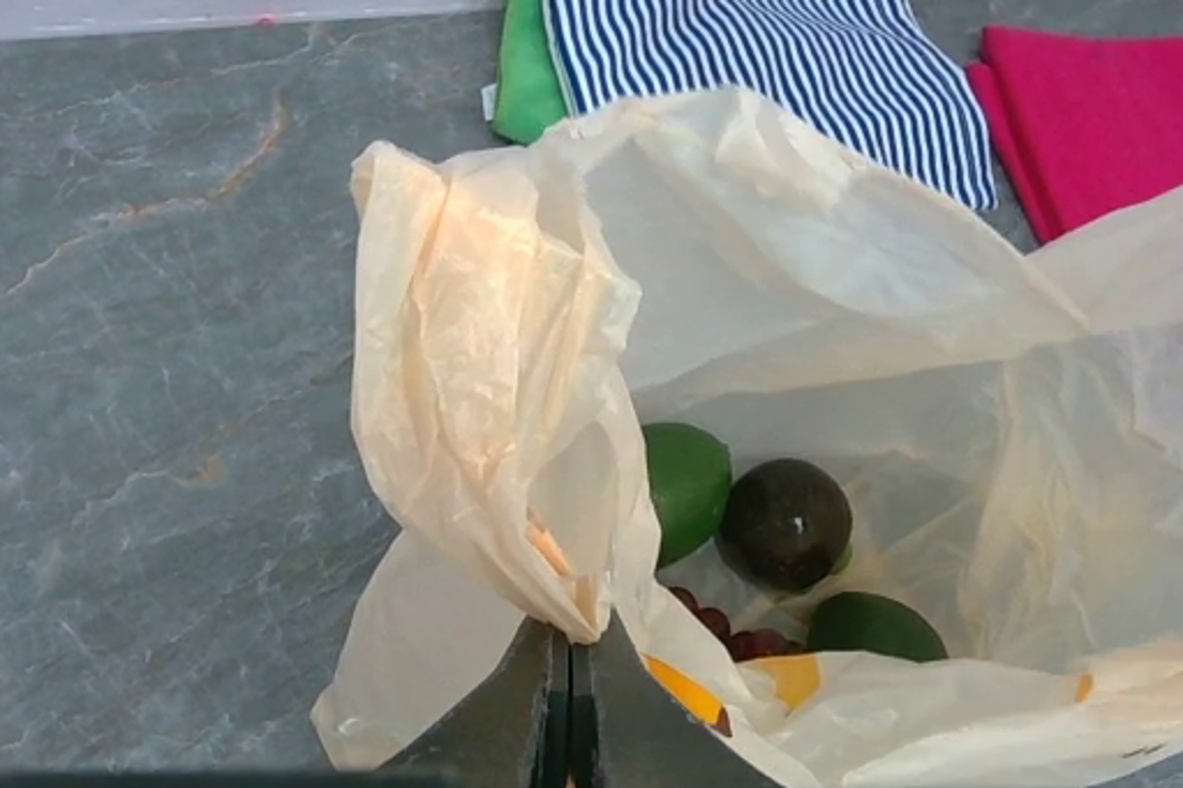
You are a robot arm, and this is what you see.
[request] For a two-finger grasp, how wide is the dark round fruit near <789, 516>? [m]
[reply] roughly 0.058 m
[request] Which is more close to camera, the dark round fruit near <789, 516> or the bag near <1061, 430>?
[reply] The nearer one is the bag.
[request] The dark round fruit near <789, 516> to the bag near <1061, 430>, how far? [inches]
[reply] Around 5.2 in, point to point.
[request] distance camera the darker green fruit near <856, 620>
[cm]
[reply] Maybe 41.7 cm.
